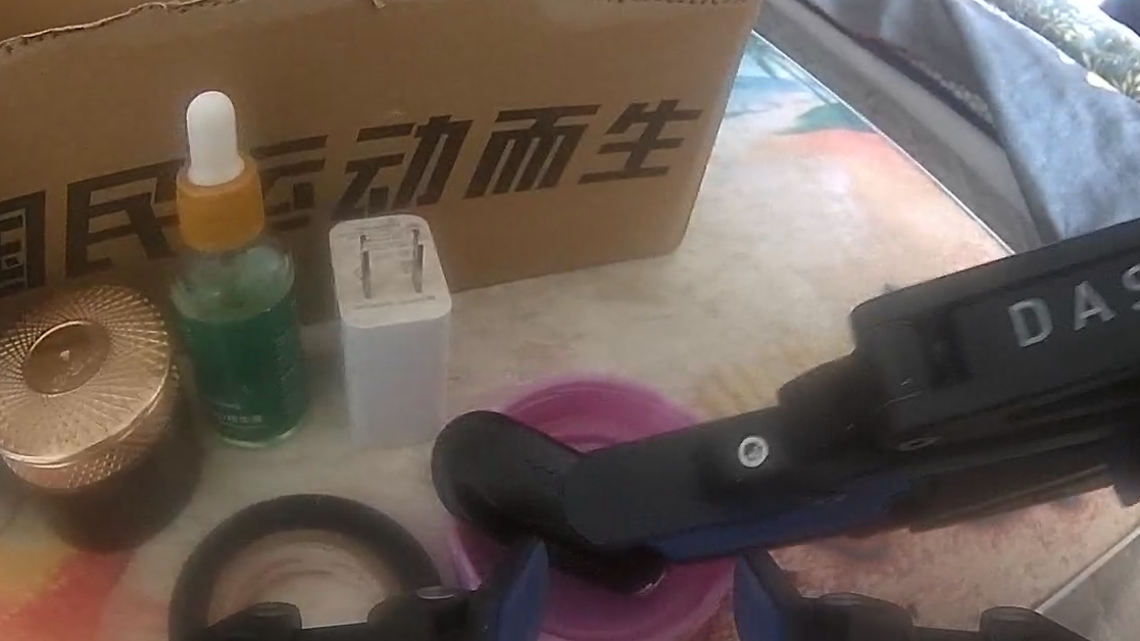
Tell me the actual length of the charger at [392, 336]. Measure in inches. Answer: Roughly 2.3 inches at its longest.
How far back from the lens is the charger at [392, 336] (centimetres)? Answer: The charger at [392, 336] sits about 16.6 centimetres away.
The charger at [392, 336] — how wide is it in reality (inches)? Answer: Approximately 1.0 inches.
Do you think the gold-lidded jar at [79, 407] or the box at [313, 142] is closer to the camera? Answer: The gold-lidded jar is nearer the lens.
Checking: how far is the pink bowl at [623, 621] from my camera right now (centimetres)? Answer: I'd estimate 16.2 centimetres.
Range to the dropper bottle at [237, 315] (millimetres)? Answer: Estimated at 151 millimetres.
